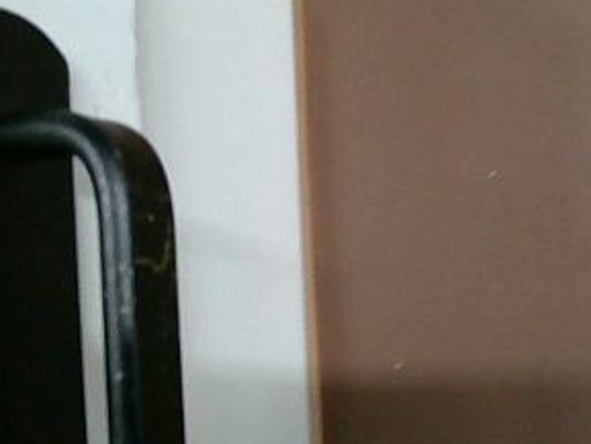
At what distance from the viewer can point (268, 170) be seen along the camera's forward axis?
27.8cm

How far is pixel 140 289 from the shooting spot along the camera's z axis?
13.8 cm

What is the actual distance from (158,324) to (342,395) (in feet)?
0.547

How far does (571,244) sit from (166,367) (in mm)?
162

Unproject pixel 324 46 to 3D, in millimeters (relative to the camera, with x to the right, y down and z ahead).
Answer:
(12, -66, 305)

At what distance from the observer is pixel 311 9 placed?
0.308 metres

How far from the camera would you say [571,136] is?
256mm

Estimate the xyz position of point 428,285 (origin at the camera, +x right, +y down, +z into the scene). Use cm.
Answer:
(4.7, 2.3, 27.9)

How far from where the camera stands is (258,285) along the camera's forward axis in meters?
0.267

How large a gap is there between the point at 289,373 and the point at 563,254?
0.340 feet

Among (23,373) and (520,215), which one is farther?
(520,215)

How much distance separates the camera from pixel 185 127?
23.8cm

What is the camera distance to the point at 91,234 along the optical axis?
0.181 m

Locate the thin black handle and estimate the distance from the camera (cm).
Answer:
[135, 375], 13.6 cm

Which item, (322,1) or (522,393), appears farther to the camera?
(322,1)

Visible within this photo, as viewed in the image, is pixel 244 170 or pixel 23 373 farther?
pixel 244 170

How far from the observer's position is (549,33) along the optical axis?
261 mm

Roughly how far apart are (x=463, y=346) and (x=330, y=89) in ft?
0.355
